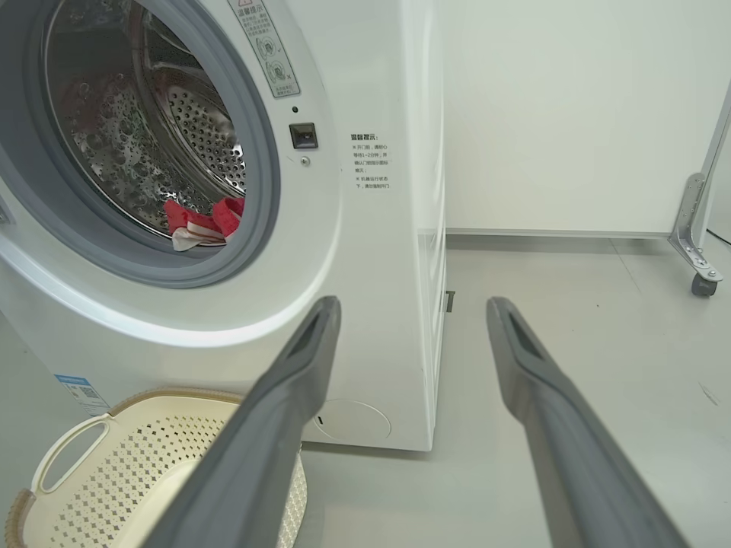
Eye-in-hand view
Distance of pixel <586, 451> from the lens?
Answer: Roughly 6.1 cm from the viewpoint.
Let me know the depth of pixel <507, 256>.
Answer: The depth is 98.8 cm.
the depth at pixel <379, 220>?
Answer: 33.7 cm from the camera.
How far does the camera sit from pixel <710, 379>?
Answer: That's 56.2 cm.
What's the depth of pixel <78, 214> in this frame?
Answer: Depth: 47.6 cm.
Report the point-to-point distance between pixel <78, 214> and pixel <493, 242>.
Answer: Best guess: 92.9 cm.
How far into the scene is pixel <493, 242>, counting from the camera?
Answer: It's about 106.5 cm away.
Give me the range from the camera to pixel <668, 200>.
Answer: About 80.1 cm.
